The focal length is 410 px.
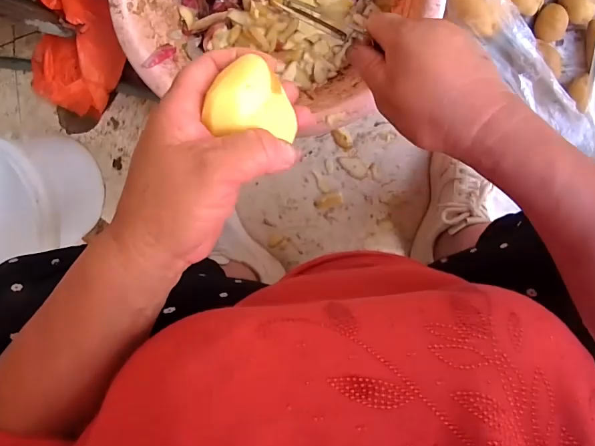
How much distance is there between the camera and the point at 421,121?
0.750ft

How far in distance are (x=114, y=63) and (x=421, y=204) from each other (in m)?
0.535

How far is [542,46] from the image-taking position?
49.0 cm

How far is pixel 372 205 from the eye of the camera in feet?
2.133

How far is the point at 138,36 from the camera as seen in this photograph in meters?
0.434

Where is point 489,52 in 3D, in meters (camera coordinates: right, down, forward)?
(0.270, -0.231, 0.488)

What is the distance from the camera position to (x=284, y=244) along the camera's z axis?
66.9 centimetres

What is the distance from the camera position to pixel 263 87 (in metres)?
0.208

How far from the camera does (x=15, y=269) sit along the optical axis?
0.955ft

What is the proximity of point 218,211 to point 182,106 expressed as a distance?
0.060 metres

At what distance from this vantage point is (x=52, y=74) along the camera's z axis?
0.577 m

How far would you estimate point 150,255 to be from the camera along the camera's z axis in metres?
0.200

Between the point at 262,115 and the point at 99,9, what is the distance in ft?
1.663

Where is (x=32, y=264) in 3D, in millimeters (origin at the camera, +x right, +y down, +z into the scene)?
(-230, 39, 305)

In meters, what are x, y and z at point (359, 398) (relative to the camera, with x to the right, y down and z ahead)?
(0.028, 0.076, 0.166)
